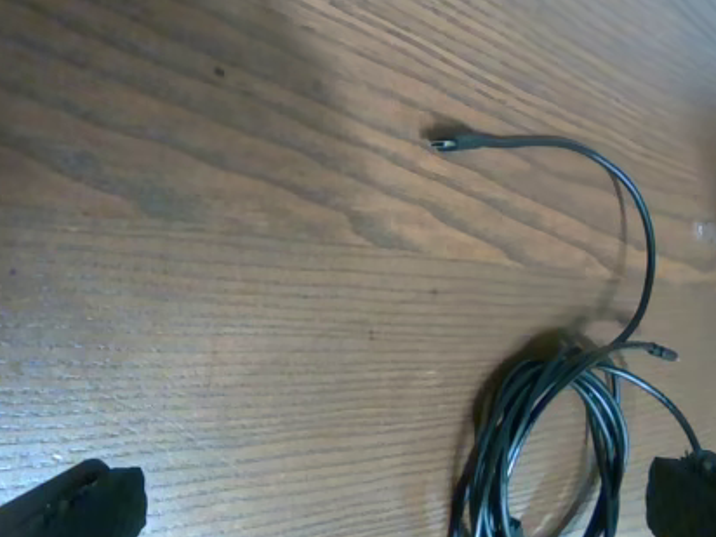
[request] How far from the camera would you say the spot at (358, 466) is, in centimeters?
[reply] Roughly 23.1 cm
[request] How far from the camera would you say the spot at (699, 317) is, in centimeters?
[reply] Roughly 41.1 cm
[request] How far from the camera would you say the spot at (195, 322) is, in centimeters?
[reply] Roughly 19.1 cm
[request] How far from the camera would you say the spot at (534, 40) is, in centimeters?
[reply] Roughly 29.4 cm
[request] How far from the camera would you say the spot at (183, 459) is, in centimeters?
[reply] Roughly 18.9 cm
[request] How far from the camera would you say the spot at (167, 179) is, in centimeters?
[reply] Roughly 18.6 cm
